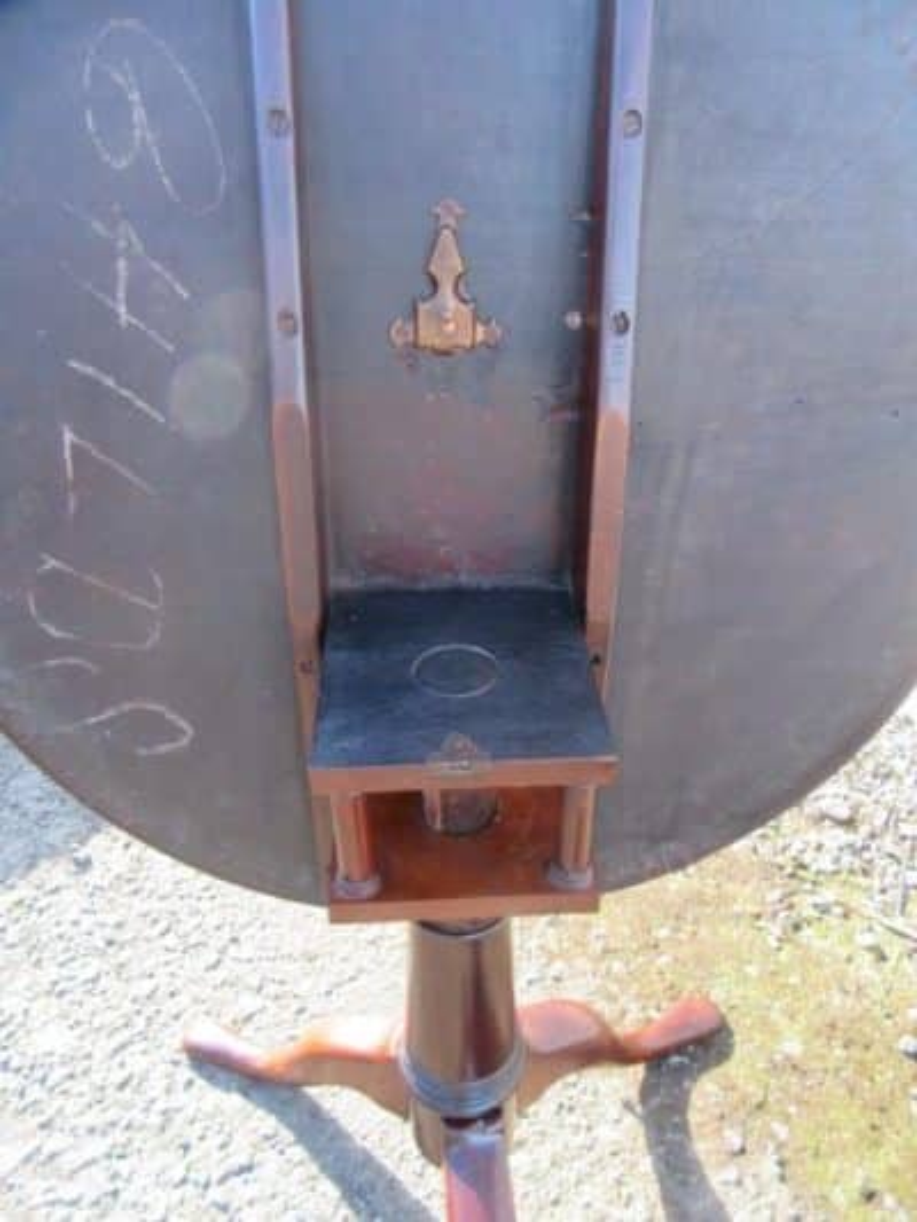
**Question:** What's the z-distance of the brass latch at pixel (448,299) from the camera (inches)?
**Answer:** Roughly 40.7 inches

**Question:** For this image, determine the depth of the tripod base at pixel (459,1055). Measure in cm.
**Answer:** Roughly 160.6 centimeters

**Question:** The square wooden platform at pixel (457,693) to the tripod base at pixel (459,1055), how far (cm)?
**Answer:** Roughly 72.4 centimeters

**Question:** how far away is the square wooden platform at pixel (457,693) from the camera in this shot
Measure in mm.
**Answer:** Roughly 1024 millimeters

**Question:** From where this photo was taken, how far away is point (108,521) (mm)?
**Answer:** Roughly 1125 millimeters

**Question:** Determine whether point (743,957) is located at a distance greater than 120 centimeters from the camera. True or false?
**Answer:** True

